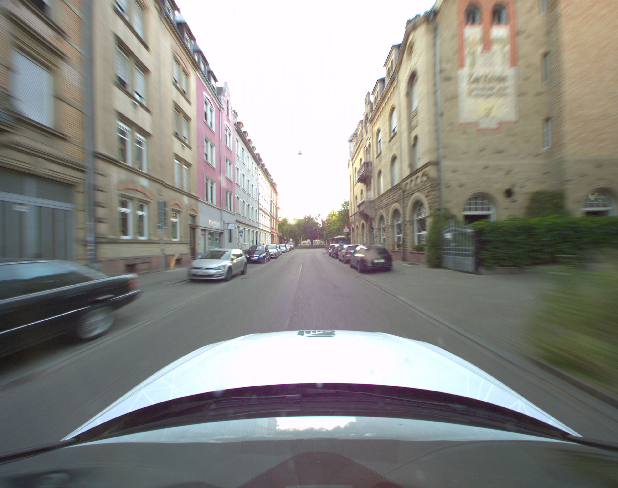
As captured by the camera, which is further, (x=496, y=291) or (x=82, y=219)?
(x=82, y=219)

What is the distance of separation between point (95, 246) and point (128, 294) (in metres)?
6.58

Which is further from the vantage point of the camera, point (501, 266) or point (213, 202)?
point (213, 202)

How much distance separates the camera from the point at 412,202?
14.3 m

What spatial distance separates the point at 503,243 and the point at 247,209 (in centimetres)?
2941

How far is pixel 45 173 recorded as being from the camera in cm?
745

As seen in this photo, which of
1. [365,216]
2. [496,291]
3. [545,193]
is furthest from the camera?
[365,216]

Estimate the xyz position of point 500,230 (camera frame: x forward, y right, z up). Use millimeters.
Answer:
(8760, 7104, 457)

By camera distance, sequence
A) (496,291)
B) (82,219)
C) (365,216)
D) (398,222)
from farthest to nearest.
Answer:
(365,216)
(398,222)
(82,219)
(496,291)

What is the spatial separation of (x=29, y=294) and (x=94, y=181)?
833 cm

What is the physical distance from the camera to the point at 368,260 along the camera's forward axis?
38.8ft

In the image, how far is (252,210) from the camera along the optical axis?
35679mm

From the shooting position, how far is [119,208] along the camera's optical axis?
10179 millimetres

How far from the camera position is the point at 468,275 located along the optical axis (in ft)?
29.4

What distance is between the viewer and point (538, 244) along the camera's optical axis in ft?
28.6

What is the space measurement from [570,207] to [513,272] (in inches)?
258

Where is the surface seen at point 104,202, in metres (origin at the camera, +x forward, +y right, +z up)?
(9.44, -8.54, 1.61)

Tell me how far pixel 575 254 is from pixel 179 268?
63.7ft

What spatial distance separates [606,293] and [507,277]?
5.81m

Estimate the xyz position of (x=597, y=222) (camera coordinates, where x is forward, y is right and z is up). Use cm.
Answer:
(889, 1092, 75)

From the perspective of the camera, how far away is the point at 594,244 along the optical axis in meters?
8.93

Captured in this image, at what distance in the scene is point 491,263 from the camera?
351 inches

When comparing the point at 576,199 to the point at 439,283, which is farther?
the point at 576,199
